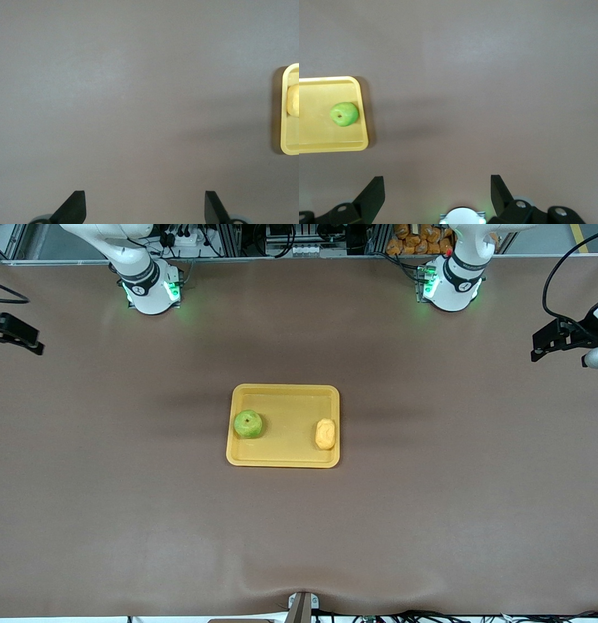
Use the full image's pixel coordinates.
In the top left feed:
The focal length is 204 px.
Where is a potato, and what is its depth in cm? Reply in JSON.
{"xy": [298, 100], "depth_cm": 53.8}
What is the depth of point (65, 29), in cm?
55.8
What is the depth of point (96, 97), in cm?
59.4
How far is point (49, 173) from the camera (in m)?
0.642
